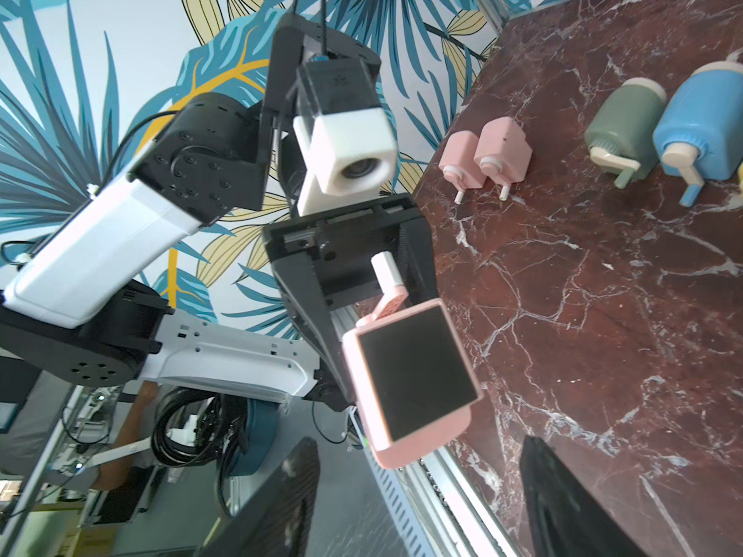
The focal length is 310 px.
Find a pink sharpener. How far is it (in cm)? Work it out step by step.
Position in the image: (504, 152)
Opposite edges: (484, 125), (522, 180)
Size in the image = √((522 − 484)² + (180 − 125)²) = 67 px
Actual size ≈ 9.9 cm
Depth = focal length × actual size / size in the image = 310 × 9.9 / 67 = 45.8 cm
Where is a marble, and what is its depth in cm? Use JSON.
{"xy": [668, 346], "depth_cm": 30.2}
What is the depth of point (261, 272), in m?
0.701
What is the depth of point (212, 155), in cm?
21.1
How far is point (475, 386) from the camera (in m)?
0.142
